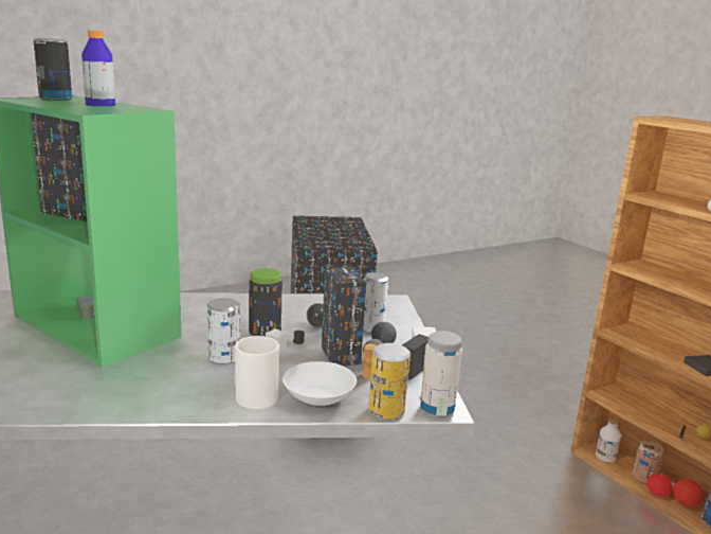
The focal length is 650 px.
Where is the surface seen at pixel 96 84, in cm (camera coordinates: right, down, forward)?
(-50.7, -35.7, 125.6)

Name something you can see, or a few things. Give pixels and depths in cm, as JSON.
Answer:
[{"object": "bottle", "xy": [97, 71], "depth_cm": 124.9}, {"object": "jar", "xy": [265, 301], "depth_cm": 139.9}, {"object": "ball", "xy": [315, 315], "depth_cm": 148.1}]

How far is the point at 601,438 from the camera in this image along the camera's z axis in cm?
227.0

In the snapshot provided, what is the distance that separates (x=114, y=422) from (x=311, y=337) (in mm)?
491

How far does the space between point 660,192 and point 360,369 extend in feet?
4.25

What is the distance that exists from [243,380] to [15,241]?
2.204 feet

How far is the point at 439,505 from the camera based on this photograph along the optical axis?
6.637ft

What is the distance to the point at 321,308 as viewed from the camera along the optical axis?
1.49m

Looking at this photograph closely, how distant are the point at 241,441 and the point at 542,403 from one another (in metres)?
1.22

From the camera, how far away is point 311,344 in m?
1.42

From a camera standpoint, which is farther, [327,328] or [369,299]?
[369,299]

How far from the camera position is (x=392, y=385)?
3.702ft

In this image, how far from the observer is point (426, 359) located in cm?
115.5

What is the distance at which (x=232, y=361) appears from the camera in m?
1.32

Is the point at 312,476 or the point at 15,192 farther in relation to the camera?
the point at 312,476

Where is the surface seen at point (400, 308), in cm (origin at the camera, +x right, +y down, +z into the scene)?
(11.3, 10.6, 165.0)

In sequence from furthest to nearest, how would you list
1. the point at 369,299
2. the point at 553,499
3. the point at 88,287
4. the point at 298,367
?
the point at 553,499, the point at 88,287, the point at 369,299, the point at 298,367

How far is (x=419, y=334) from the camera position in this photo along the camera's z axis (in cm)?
134.9
